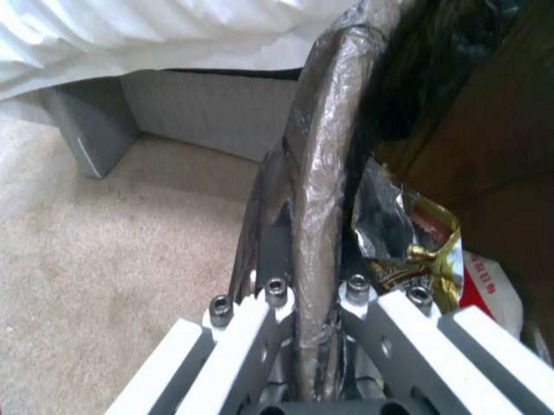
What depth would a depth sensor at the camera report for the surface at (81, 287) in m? From the lens, the surface at (81, 287) is about 0.471 meters away.
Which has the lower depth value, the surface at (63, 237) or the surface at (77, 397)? In the comparison between the surface at (63, 237) and the surface at (77, 397), the closer to the camera is the surface at (77, 397).
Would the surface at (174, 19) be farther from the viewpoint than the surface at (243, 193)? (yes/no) No
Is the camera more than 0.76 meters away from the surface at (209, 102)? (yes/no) No
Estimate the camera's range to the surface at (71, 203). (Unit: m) From the viewpoint of this photo, the surface at (71, 203) is 0.591 meters away.
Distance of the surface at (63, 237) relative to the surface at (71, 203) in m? The surface at (63, 237) lies at a distance from the surface at (71, 203) of about 0.079 meters.
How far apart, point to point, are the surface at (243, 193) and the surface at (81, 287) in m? The surface at (243, 193) and the surface at (81, 287) are 0.307 meters apart.
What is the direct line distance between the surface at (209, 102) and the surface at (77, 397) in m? Measured in 3D, the distance from the surface at (209, 102) to the surface at (77, 397) is 0.428 meters.
